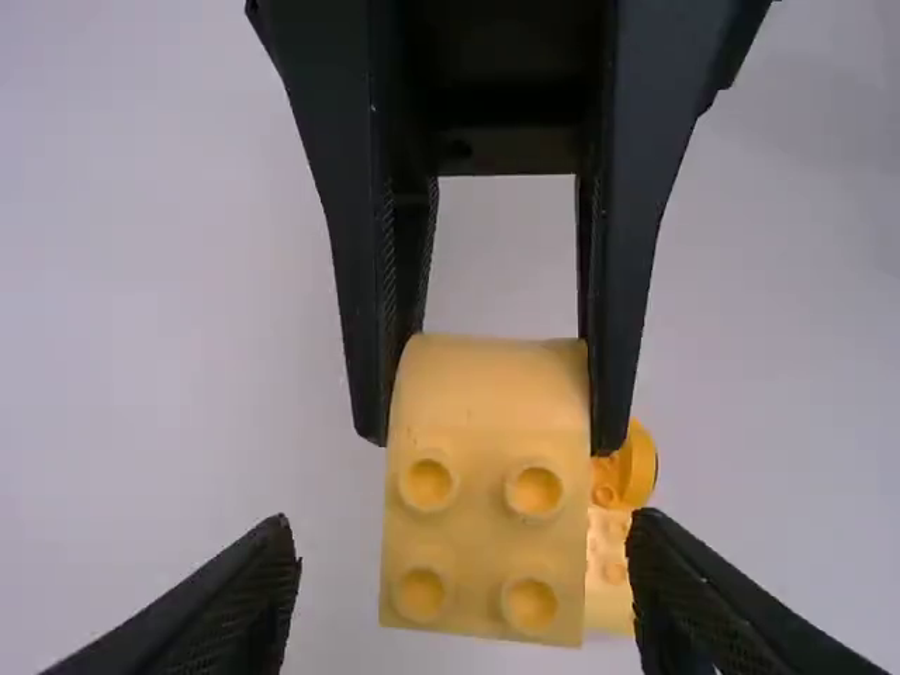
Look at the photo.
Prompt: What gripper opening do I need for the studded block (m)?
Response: 0.031 meters

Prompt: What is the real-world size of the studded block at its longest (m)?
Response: 0.049 meters

